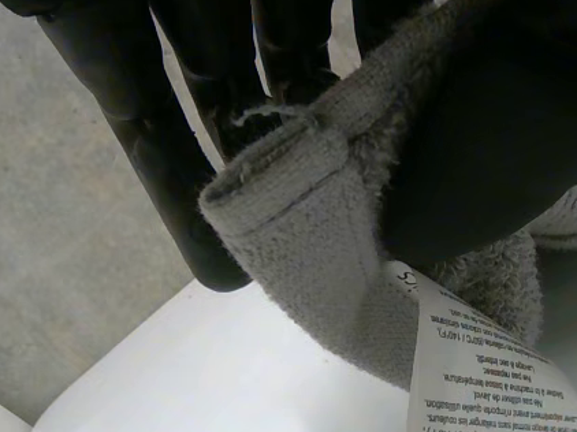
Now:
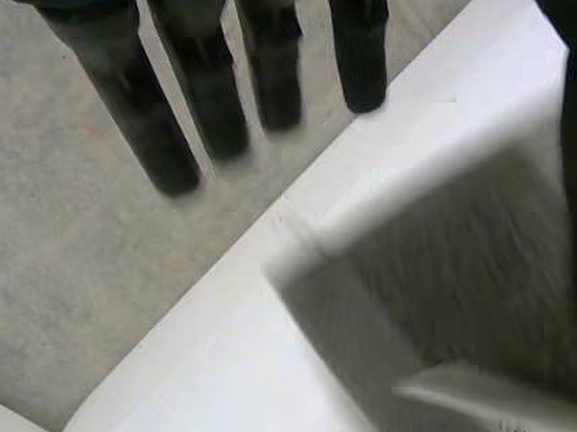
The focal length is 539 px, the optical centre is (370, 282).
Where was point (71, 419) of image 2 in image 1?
[45, 411]
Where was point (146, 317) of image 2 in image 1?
[121, 329]
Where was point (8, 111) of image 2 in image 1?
[24, 150]
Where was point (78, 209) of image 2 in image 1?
[72, 234]
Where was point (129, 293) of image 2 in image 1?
[107, 307]
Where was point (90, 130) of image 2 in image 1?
[90, 170]
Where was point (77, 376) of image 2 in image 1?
[54, 375]
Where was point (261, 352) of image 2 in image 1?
[217, 364]
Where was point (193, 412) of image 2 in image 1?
[161, 407]
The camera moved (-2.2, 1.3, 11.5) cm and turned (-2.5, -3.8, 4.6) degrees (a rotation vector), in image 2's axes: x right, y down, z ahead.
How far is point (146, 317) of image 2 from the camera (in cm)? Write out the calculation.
In image 1: (121, 329)
Lens distortion: small
Without the rotation = (121, 329) rotated by (2.5, 3.8, -4.6) degrees = (167, 322)
Shift in x = 167 − 146 = 21 px
Pixels from centre = 167 − 370 = -203 px
Depth = (focal length × move right − pixels from centre × move ahead) / shift = (539 × (-2.2) − (-203) × 11.5) / 21 = (-1185.8 − (-2334.5)) / 21 = 1148.7 / 21 = 54.7 cm
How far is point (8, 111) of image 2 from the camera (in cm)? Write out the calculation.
In image 1: (24, 150)
Lens distortion: small
Without the rotation = (24, 150) rotated by (2.5, 3.8, -4.6) degrees = (59, 157)
Shift in x = 59 − 8 = 51 px
Pixels from centre = 59 − 370 = -311 px
Depth = (focal length × move right − pixels from centre × move ahead) / shift = (539 × (-2.2) − (-311) × 11.5) / 51 = (-1185.8 − (-3576.5)) / 51 = 2390.7 / 51 = 46.9 cm
